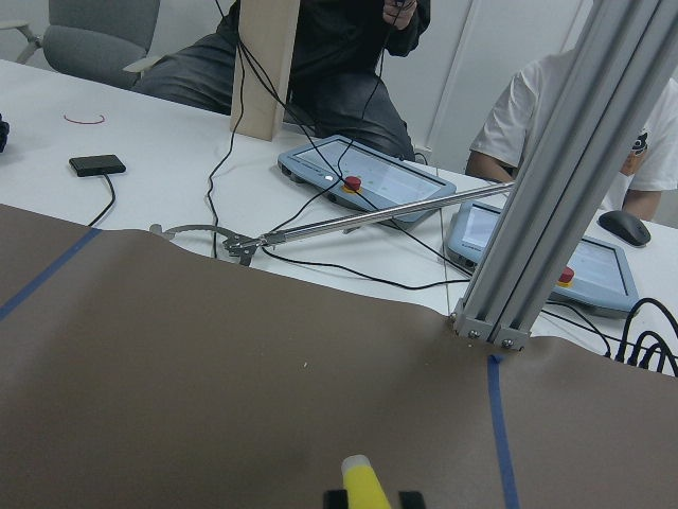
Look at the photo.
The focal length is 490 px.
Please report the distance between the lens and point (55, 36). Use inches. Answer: 74.5 inches
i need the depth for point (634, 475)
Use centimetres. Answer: 37.5 centimetres
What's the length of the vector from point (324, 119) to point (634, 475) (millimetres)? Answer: 1050 millimetres
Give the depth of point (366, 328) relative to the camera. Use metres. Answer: 0.452 metres
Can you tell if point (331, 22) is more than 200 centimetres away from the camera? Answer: nope
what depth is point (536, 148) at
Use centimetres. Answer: 37.7 centimetres
